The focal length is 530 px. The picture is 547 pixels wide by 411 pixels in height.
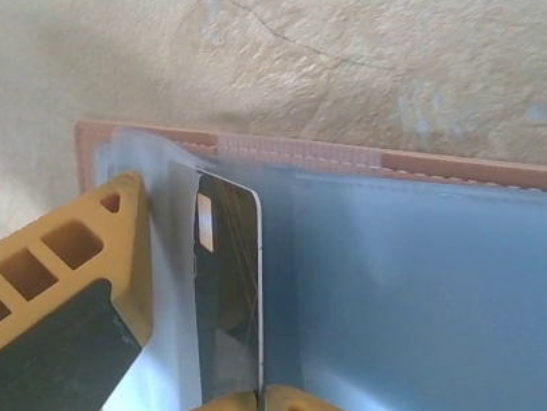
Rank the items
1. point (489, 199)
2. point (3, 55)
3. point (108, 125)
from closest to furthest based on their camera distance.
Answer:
point (489, 199)
point (108, 125)
point (3, 55)

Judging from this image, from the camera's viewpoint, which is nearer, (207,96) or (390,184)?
(390,184)

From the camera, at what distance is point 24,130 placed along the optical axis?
183 millimetres

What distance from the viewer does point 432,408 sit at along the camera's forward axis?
0.099 meters

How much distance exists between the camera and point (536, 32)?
0.261ft

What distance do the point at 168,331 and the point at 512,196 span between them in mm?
94

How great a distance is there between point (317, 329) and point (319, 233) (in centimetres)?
2.2

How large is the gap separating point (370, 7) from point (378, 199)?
3.4 cm

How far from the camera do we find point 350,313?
108 millimetres

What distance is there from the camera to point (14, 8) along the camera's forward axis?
17.0 centimetres

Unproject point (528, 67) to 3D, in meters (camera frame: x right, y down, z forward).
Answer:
(0.038, -0.021, 0.081)

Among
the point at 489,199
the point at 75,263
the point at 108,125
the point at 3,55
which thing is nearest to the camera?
the point at 489,199

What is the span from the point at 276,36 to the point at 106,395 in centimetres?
9.2

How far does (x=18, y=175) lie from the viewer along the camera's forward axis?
0.193 metres

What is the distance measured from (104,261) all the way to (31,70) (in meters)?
0.095

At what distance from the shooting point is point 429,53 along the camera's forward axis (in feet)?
0.296

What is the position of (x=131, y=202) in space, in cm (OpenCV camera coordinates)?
(-3.3, -0.1, 12.1)

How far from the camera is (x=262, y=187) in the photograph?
0.117 meters

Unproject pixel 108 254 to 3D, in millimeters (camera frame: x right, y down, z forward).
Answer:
(-34, 10, 109)

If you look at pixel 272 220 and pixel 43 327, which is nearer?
pixel 43 327

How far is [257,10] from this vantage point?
11.0 centimetres

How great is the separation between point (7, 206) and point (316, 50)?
154 mm

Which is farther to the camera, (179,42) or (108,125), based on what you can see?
(108,125)
